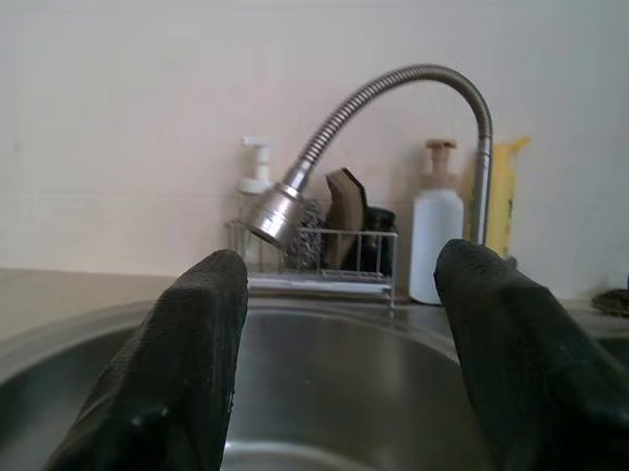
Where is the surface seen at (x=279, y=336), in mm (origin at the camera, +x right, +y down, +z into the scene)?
(-37, 105, 462)

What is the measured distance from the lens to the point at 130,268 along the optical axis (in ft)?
1.911

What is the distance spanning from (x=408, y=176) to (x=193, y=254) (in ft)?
0.946

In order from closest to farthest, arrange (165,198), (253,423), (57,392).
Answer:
(57,392)
(253,423)
(165,198)

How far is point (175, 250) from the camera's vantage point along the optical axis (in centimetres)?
57.2

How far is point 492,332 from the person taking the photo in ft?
0.239

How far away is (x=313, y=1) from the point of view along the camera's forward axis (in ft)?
1.722

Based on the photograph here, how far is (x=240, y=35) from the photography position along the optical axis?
1.752ft

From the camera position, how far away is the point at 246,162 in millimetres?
549

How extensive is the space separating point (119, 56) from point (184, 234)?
0.776 feet

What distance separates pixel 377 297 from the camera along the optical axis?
0.496 metres

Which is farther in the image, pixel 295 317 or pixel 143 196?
pixel 143 196

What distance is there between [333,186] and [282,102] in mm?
132

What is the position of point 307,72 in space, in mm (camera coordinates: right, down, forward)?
(-8, -196, 532)

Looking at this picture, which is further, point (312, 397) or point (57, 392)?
point (312, 397)

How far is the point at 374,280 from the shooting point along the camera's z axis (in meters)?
0.492

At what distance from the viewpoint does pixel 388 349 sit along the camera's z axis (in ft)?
1.418

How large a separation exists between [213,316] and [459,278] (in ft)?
0.167

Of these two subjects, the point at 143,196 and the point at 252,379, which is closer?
the point at 252,379

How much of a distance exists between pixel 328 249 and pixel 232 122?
0.201 metres

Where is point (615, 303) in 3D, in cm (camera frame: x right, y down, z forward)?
(33.7, 7.6, 50.3)

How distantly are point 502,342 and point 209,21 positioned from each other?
0.565m

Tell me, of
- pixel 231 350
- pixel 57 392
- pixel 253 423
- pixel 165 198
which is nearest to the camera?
pixel 231 350
